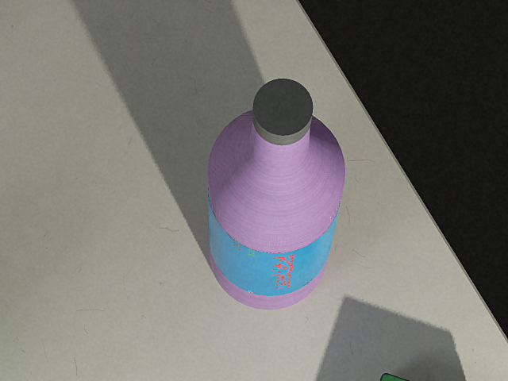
- depth of the bottle located at (274, 198): 1.11 m
- pixel (410, 205) camera depth: 1.34 m
- pixel (269, 263) distance to camera: 1.20 m
- range offset pixel (9, 50) behind pixel (331, 206): 0.22 m
- camera proximity pixel (228, 202) vs pixel (129, 109): pixel (228, 202)
- depth at pixel (425, 343): 1.31 m
- pixel (425, 343) distance from the bottle located at (274, 198): 0.24 m
- range pixel (9, 50) to pixel (410, 205): 0.28 m
